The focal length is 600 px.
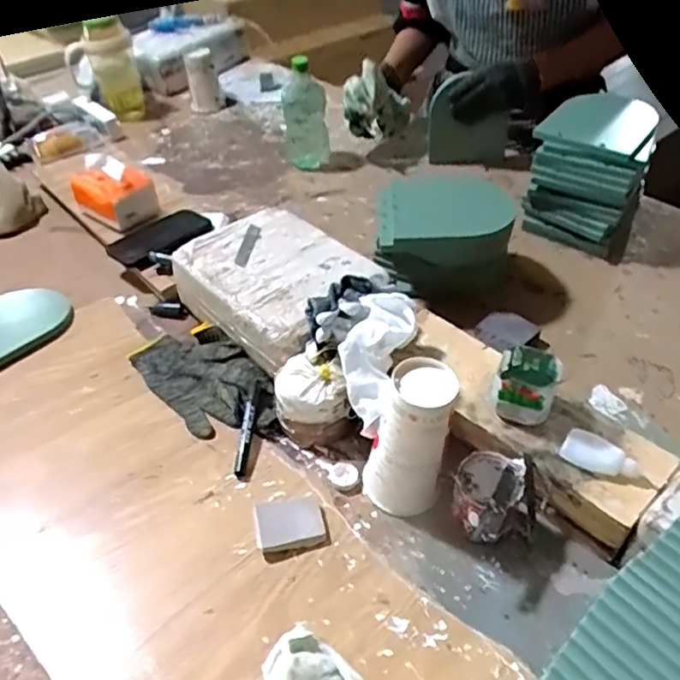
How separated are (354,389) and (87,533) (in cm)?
31.4

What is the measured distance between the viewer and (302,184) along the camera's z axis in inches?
46.30

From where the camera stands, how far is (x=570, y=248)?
3.299 ft

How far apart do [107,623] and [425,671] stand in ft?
0.953

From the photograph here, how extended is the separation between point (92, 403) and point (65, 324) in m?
0.167

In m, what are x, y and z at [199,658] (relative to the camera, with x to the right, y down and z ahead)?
(-0.125, 0.282, 0.535)

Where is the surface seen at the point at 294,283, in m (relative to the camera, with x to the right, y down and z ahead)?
(-0.060, -0.075, 0.799)

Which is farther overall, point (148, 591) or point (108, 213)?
point (108, 213)

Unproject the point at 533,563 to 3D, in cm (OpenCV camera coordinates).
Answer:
(19.5, 22.5, 61.0)

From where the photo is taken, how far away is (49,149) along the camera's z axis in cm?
117.3

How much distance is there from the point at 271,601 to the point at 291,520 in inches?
3.42

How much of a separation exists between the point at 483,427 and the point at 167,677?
1.258 ft

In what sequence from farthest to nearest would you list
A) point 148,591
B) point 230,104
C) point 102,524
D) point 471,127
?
point 230,104, point 471,127, point 102,524, point 148,591

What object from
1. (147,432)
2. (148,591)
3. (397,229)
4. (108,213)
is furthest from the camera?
(108,213)

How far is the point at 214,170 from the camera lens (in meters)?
1.194

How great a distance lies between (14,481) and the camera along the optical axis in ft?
2.233

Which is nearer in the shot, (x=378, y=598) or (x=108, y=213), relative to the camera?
(x=378, y=598)

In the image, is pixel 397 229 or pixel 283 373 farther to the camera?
pixel 397 229

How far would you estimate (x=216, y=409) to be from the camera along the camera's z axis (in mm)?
760

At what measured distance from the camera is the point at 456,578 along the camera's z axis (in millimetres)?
601

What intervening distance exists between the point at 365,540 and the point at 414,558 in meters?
0.053

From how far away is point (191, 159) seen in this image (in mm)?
1275

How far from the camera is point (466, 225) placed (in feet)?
2.730
